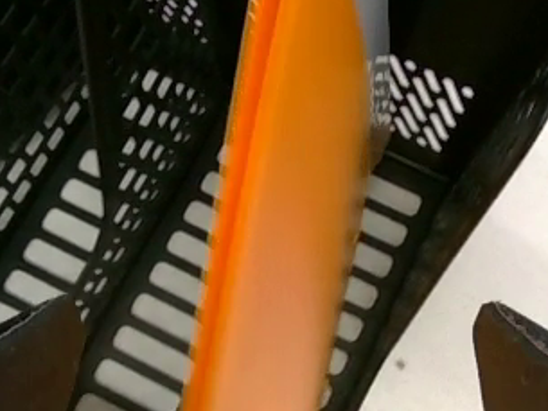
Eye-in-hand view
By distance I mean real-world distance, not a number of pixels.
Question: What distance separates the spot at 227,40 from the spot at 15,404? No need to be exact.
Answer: 34 cm

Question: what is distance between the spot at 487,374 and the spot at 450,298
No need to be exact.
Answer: 34 cm

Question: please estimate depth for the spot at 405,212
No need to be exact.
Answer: 48 cm

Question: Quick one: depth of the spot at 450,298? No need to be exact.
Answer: 46 cm

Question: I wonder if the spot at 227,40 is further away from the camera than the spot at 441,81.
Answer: Yes

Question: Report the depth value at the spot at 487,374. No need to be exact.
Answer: 14 cm

